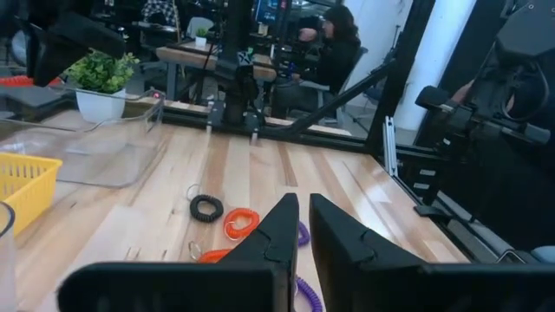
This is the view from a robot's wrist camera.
To approach the yellow tray at (28,172), should a gripper at the image's centre head left or right in the picture?
[1] right
[2] left
2
Cutting the print down the middle and keeping only the right piece, would you still have most of the yellow tray at (28,172)?
[1] yes
[2] no
2
